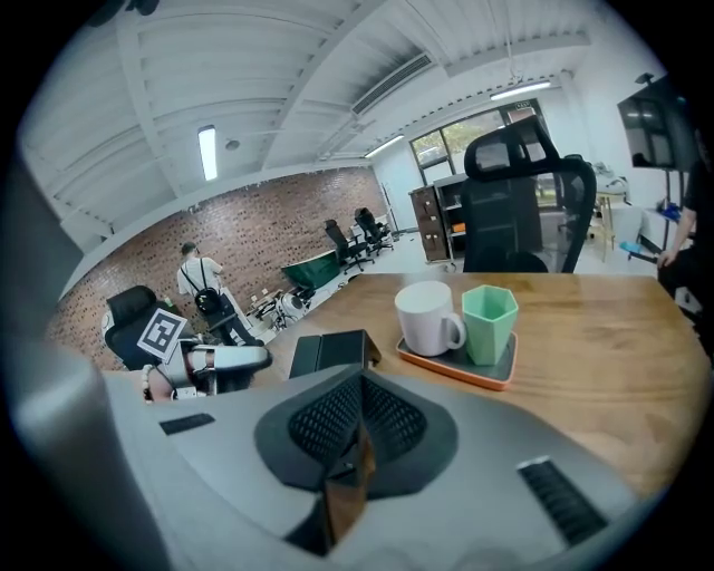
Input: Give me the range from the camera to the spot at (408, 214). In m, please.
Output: Looks like 4.46 m.
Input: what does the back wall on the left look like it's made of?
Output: It looks like brick.
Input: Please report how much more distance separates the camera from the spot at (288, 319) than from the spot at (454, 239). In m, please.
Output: The spot at (288, 319) sits 0.27 m further back.
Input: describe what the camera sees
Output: A fisheye view over a gripper shows a table with a white mug and a green cup on a tray, in a bright workshop-like room with office chairs and a couple of people in the background.
